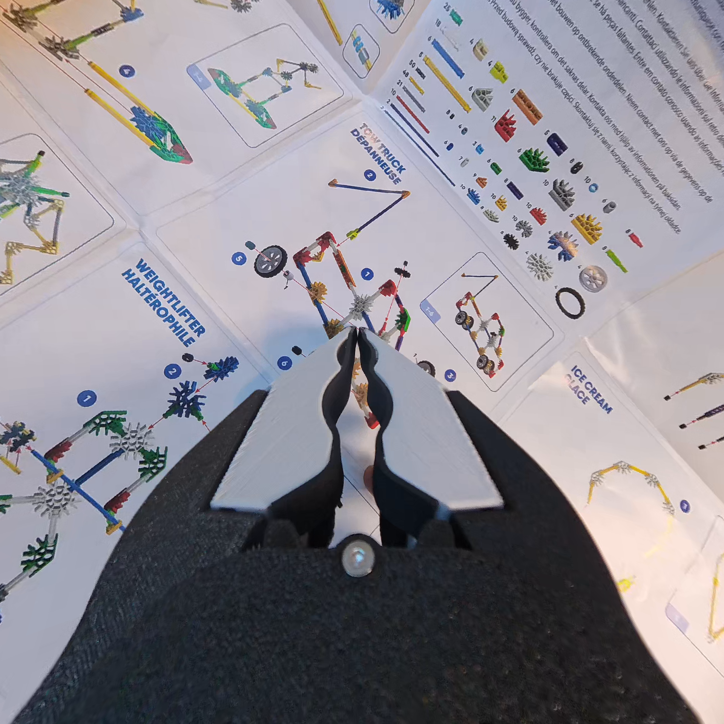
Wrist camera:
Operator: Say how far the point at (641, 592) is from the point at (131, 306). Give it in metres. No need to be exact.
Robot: about 0.29 metres
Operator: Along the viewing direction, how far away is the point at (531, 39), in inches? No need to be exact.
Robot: about 6 inches
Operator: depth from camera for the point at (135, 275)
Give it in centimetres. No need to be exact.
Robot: about 14 centimetres
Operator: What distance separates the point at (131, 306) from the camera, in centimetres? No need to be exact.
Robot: about 14 centimetres
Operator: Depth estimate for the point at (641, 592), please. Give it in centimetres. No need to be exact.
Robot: about 16 centimetres
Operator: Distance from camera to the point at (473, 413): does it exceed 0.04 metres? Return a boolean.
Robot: true
